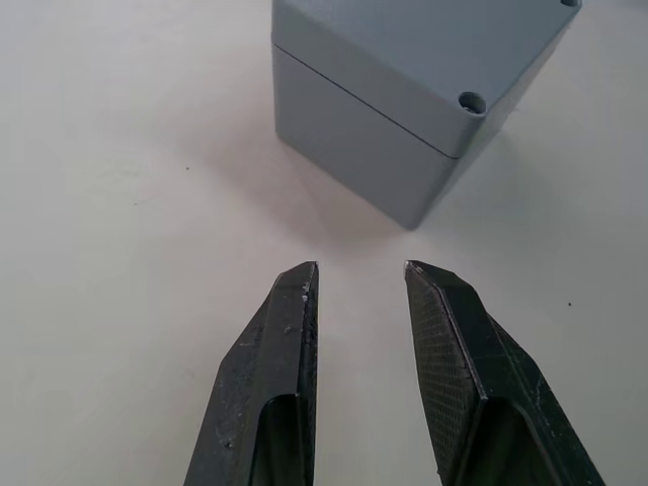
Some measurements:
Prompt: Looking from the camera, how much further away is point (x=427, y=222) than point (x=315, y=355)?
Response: 9.2 centimetres

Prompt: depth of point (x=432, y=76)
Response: 11.3 centimetres

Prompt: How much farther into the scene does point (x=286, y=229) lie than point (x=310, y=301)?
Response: 8.5 centimetres

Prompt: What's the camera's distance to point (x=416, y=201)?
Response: 14.6 centimetres

